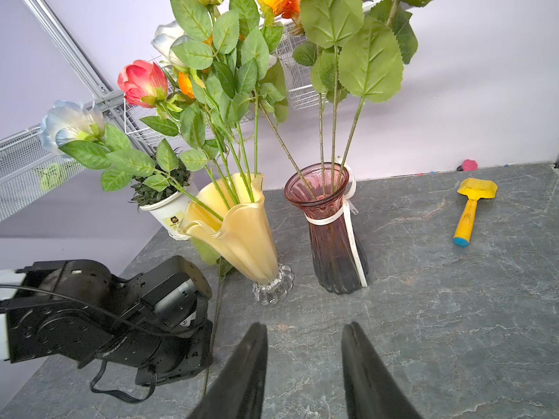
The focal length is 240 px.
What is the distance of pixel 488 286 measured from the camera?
0.35 meters

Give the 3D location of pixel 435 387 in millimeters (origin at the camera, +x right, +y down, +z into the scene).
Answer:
(205, 218, 294)

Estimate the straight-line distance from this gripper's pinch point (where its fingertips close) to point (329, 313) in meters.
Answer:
0.36

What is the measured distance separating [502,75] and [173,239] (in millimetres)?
920

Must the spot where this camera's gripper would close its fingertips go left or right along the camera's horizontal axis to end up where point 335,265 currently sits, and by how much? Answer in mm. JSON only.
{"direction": "right", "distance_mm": 86}

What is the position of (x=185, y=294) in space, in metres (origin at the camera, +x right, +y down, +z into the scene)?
(-0.107, 0.092, 0.287)

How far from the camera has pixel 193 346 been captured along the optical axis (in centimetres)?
34.5

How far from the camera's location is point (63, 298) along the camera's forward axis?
0.781 feet

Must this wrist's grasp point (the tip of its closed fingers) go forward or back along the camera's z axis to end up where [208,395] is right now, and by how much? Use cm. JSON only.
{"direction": "back", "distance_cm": 3.2}

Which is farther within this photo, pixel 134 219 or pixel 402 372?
pixel 134 219

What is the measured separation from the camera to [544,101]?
0.41m

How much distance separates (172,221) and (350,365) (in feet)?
2.34

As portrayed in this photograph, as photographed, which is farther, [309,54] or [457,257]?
[457,257]

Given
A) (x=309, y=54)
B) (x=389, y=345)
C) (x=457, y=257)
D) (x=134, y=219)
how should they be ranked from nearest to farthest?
(x=389, y=345) < (x=309, y=54) < (x=457, y=257) < (x=134, y=219)

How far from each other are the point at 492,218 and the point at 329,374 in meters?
0.42

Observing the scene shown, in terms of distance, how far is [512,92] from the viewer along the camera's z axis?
1.394 ft

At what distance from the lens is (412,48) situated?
0.26 metres

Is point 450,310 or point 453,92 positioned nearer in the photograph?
point 450,310

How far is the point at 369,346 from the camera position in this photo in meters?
0.08

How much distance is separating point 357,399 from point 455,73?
0.59 metres

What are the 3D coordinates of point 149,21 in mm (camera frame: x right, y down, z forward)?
(-326, -443, 617)

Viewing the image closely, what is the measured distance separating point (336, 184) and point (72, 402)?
0.62m

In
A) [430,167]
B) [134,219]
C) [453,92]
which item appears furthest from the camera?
[134,219]

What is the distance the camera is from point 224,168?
1.555ft

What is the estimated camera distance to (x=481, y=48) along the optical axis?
15.94 inches

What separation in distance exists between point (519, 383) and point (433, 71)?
0.51 m

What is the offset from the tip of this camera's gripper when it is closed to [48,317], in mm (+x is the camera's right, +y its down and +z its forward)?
(-212, 40, 134)
